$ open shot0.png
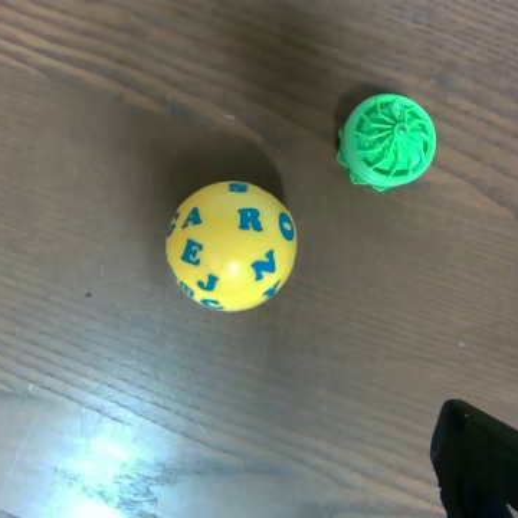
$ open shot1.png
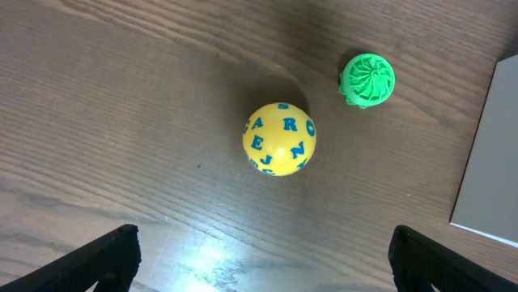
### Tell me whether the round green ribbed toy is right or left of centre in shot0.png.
right

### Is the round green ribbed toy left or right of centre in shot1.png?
right

